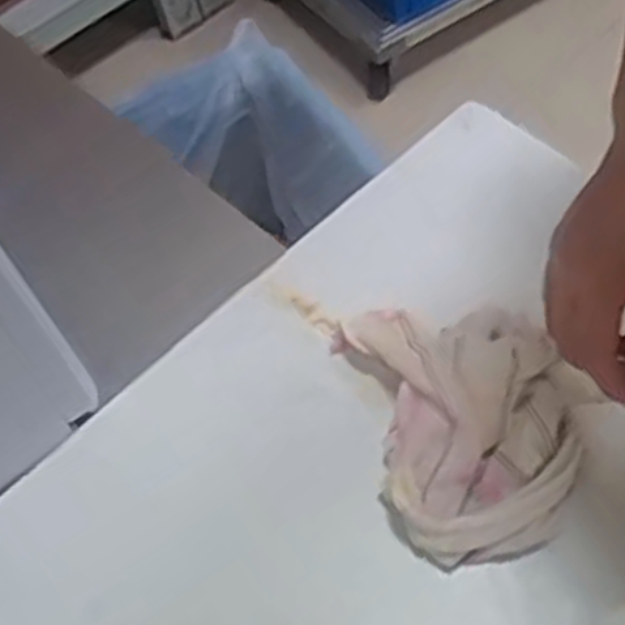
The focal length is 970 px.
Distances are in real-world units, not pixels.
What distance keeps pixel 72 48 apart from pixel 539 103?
91.3cm

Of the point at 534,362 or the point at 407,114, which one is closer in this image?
the point at 534,362

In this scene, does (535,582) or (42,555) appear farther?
(42,555)

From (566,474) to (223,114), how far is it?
0.785 metres

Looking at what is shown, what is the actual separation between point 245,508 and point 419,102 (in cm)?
143.2

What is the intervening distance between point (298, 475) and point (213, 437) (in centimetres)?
6.4

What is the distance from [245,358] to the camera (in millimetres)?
667

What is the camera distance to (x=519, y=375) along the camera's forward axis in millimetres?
581

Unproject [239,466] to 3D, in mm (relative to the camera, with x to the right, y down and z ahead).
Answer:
(-45, 98, 624)

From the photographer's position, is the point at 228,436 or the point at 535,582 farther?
the point at 228,436

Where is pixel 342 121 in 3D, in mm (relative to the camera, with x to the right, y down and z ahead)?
(38, -227, 1156)

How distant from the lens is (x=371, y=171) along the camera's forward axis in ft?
3.698

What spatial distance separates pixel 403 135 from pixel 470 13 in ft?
0.896

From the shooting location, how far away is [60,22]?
72.60 inches

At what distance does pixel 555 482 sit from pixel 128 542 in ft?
0.855

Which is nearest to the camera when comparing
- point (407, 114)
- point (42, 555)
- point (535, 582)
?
point (535, 582)

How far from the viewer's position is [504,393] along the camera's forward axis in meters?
0.577

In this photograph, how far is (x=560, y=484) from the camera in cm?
55.5

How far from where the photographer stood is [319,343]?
663 millimetres

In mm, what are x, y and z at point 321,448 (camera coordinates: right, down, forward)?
(7, 87, 620)

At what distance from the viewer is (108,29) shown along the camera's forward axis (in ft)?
6.296

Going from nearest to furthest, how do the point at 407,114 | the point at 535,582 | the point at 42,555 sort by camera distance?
the point at 535,582
the point at 42,555
the point at 407,114

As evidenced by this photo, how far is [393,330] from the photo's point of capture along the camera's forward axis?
25.04 inches
